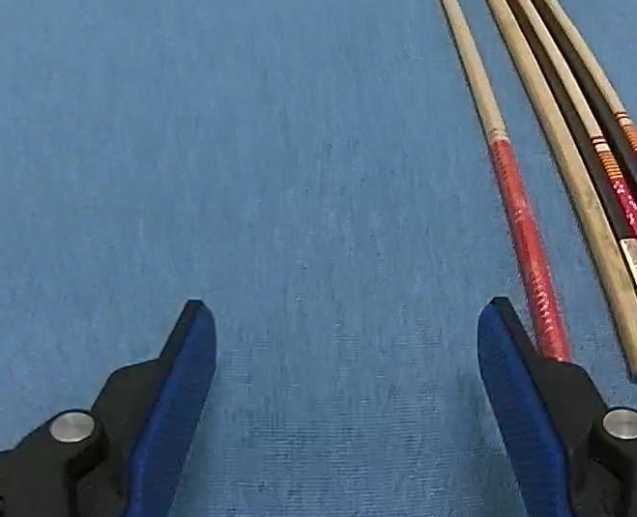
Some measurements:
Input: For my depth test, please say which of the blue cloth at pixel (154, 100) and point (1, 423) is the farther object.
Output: the blue cloth at pixel (154, 100)
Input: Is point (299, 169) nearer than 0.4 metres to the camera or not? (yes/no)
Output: yes
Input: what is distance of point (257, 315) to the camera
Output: 0.140 metres
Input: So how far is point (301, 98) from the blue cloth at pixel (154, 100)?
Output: 0.047 metres
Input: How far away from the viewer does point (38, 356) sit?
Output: 0.130 metres
